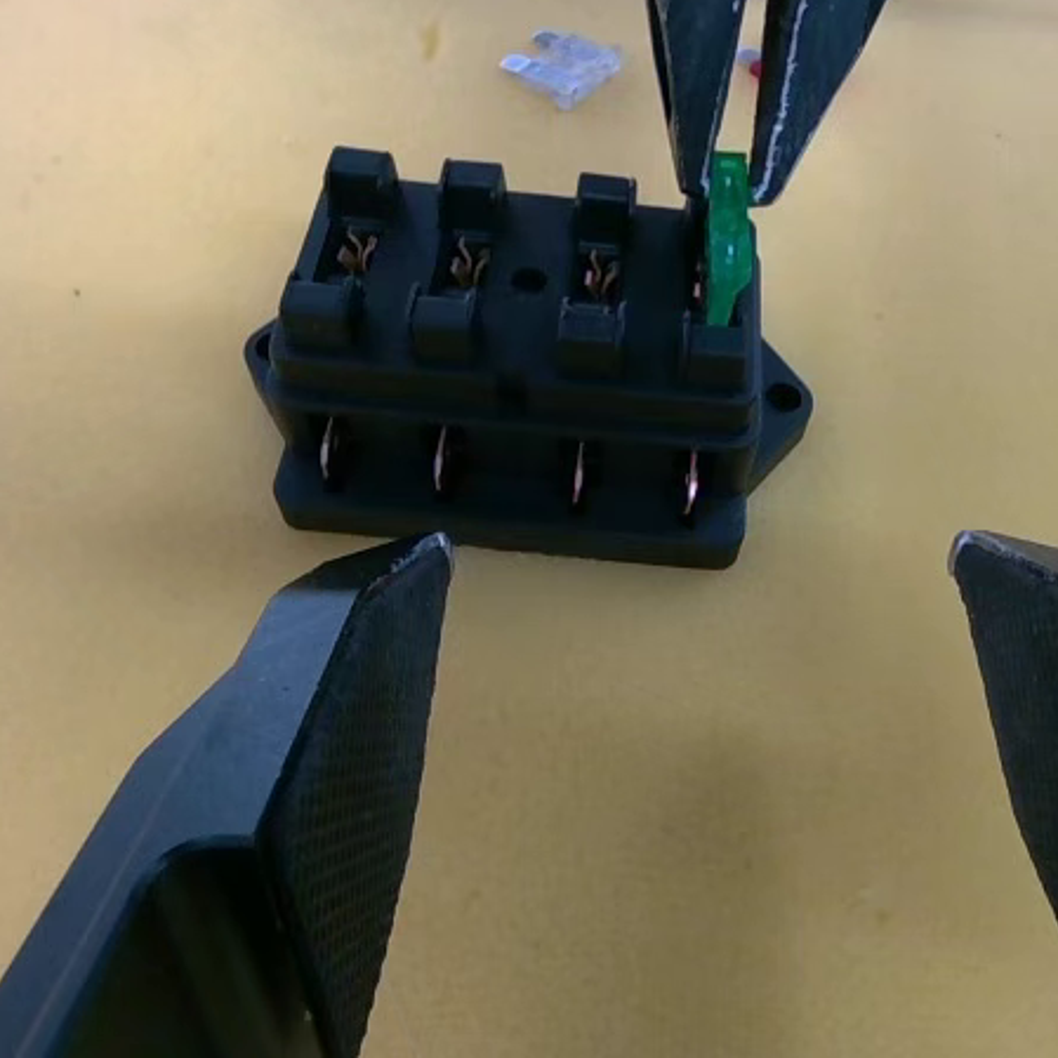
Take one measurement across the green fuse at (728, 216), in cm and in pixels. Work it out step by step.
True size ~ 2.2 cm
Opposite edges: (728, 151), (728, 323)
Apparent size = 323 - 151 = 172 px
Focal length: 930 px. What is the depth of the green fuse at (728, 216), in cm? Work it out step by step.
Depth = focal length * true size / apparent size = 930 * 2.2 / 172 = 11.9 cm
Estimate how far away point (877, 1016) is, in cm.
10.4
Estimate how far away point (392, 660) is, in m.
0.08
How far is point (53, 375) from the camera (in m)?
0.15
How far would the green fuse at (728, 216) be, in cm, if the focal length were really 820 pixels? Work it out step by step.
Depth = focal length * true size / apparent size = 820 * 2.2 / 172 = 10.5 cm
